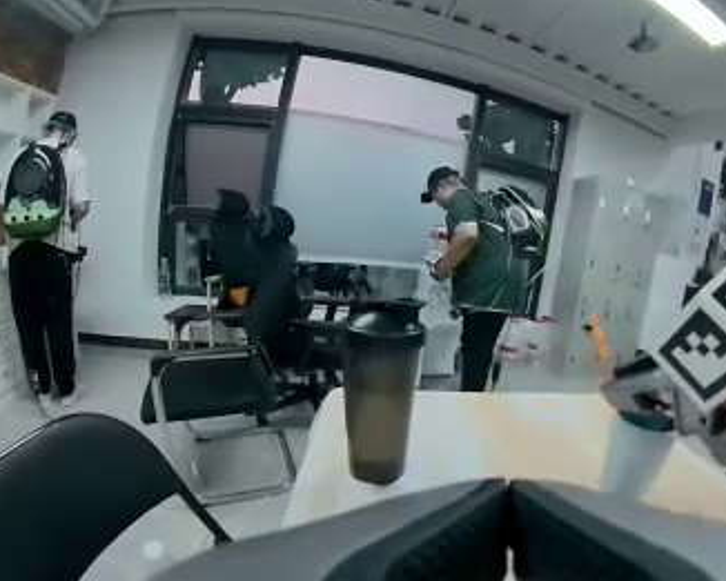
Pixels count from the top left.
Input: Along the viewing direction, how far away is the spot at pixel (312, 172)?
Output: approx. 3.00 m
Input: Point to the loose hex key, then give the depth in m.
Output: no loose hex key visible
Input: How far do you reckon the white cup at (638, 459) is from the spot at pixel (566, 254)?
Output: approx. 2.94 m
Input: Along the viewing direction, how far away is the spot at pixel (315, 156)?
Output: approx. 2.98 m
